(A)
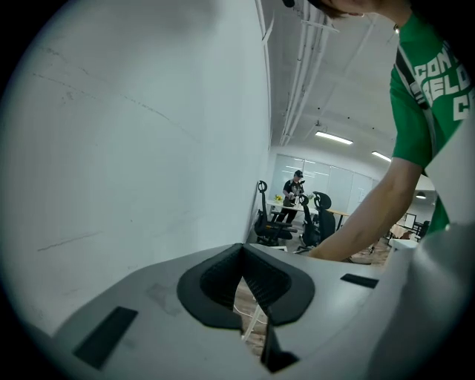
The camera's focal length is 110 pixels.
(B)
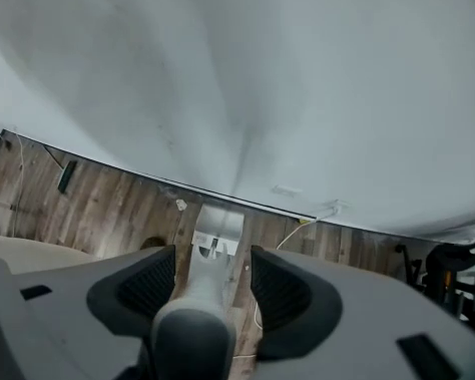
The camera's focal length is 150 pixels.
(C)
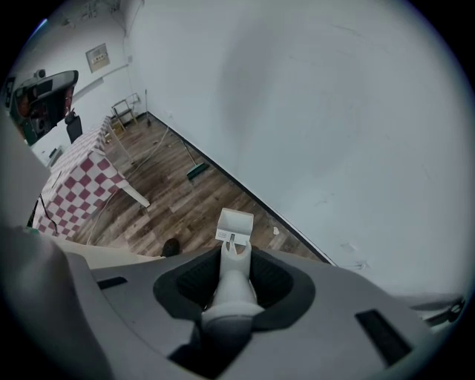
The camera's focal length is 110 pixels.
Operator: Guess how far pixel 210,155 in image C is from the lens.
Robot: Depth: 113cm.
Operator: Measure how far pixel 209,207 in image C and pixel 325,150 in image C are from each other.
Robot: That's roughly 91cm.
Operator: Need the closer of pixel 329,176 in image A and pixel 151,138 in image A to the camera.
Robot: Pixel 151,138 in image A.
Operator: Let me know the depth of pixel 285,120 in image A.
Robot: 209cm from the camera.
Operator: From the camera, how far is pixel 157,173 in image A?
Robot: The depth is 15cm.
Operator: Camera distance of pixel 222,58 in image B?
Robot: 14cm.
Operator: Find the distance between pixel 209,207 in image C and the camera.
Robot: Somewhere near 97cm.
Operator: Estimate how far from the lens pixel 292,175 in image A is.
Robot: Around 359cm.
